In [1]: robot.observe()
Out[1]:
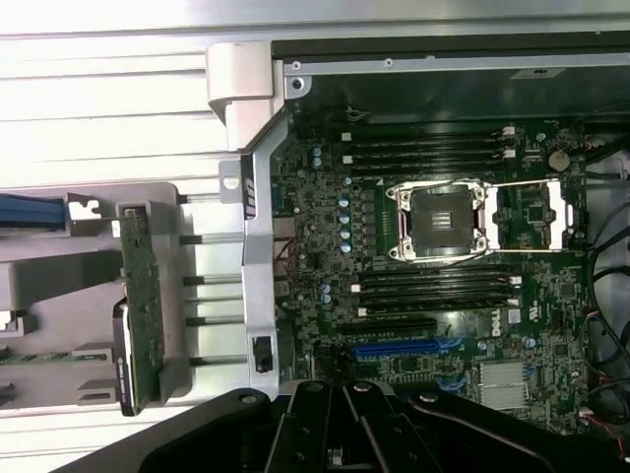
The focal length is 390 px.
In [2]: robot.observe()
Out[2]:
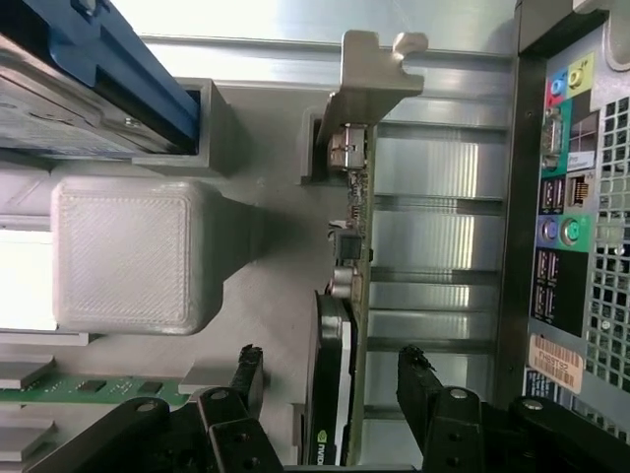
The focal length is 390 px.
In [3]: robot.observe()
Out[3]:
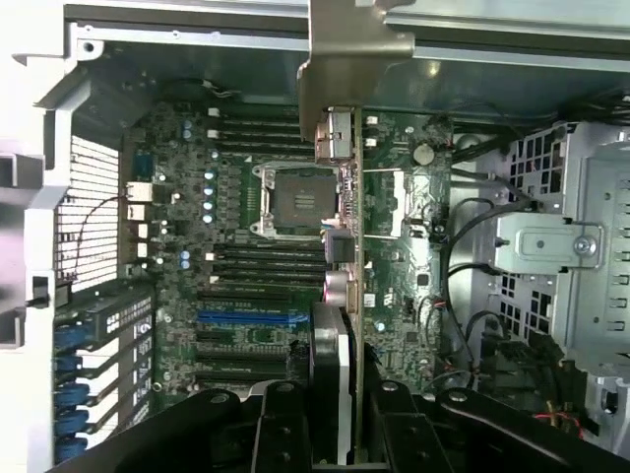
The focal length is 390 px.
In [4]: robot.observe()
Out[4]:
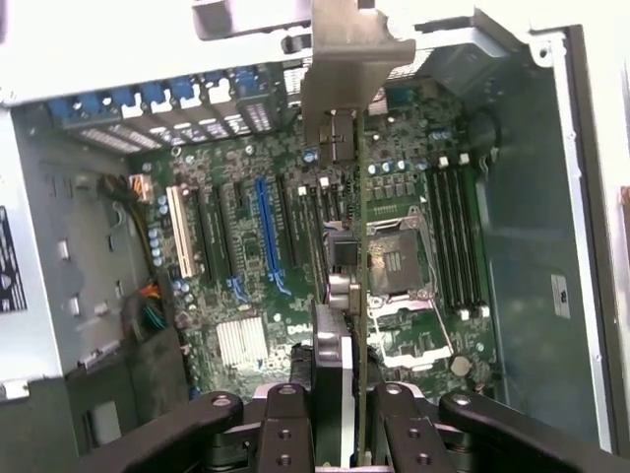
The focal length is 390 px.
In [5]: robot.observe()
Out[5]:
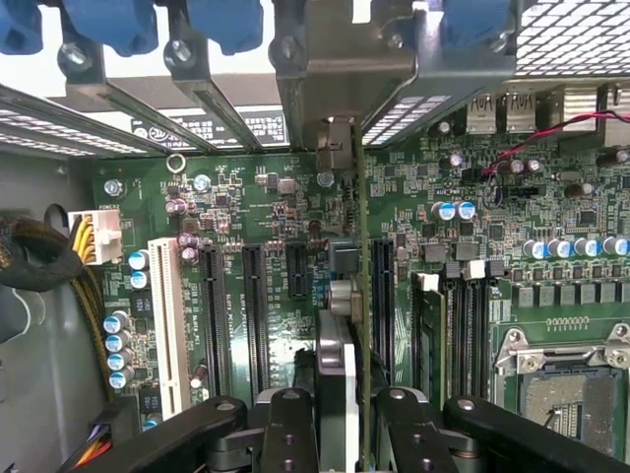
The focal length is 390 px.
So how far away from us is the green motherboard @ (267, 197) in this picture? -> approx. 18.5 cm
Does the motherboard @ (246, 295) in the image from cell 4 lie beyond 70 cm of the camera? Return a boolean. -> false
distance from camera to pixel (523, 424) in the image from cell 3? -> approx. 8.9 cm
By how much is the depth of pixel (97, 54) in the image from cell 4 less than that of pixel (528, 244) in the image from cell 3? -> 8.0 cm
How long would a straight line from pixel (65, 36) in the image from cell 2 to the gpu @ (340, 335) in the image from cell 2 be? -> approx. 11.2 cm
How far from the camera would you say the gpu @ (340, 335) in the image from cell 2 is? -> approx. 13.6 cm
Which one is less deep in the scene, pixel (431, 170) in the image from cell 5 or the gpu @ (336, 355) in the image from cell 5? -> the gpu @ (336, 355) in the image from cell 5
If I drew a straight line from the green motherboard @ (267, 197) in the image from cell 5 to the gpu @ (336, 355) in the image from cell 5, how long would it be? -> approx. 9.3 cm
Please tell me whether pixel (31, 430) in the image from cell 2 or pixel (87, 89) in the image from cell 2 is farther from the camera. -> pixel (31, 430) in the image from cell 2
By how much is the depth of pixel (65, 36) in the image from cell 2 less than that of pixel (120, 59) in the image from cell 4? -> 14.6 cm
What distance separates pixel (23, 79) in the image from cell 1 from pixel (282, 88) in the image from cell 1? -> approx. 31.3 cm
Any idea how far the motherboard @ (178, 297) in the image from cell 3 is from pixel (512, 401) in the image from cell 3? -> approx. 31.6 cm
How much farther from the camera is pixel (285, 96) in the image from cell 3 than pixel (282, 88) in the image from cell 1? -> 14.0 cm
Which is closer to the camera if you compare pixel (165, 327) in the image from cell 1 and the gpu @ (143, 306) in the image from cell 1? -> the gpu @ (143, 306) in the image from cell 1
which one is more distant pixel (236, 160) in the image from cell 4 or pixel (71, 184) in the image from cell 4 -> pixel (236, 160) in the image from cell 4
